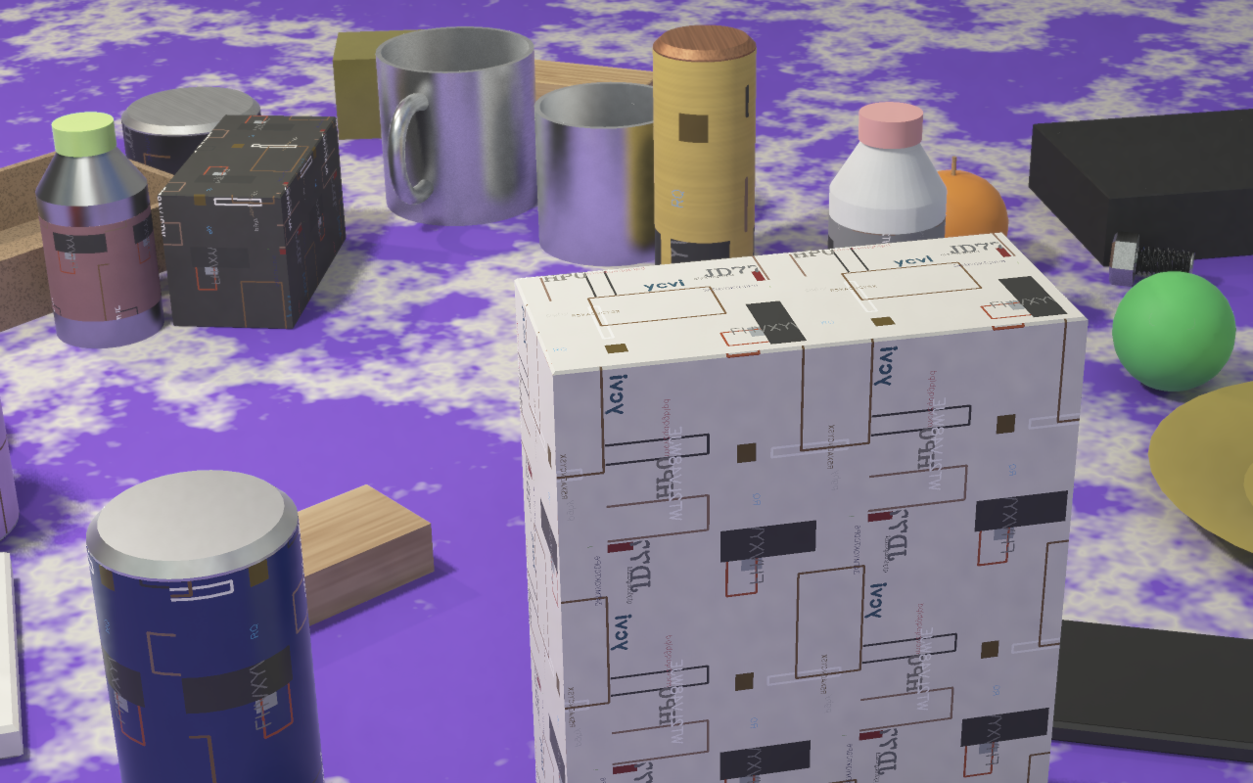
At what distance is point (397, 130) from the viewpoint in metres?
1.155

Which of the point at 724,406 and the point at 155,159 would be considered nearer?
the point at 724,406

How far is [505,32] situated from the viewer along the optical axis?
1.238m

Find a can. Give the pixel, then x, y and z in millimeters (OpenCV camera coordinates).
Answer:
[704, 144], at (40, -126, 1072)

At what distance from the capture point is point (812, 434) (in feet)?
1.926

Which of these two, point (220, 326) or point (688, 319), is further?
point (220, 326)

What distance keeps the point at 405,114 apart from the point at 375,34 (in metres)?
0.232

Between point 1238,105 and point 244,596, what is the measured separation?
934mm

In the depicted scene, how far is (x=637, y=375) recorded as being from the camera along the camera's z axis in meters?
0.568

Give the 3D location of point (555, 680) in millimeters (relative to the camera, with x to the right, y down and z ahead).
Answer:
(-21, 86, 624)

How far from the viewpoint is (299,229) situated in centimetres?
108.8

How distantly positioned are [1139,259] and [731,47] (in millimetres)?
247

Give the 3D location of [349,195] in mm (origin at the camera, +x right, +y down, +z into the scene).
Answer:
(-165, -117, 1256)

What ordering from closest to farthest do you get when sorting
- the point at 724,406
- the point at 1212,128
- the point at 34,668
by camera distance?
1. the point at 724,406
2. the point at 34,668
3. the point at 1212,128

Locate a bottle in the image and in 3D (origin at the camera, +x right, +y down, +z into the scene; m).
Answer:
[98, 238], at (-0.261, -0.076, 1.040)

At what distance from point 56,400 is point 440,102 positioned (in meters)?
0.289

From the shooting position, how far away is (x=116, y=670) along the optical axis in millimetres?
660

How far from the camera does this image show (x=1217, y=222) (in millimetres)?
1137

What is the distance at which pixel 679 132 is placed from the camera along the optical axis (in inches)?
42.24
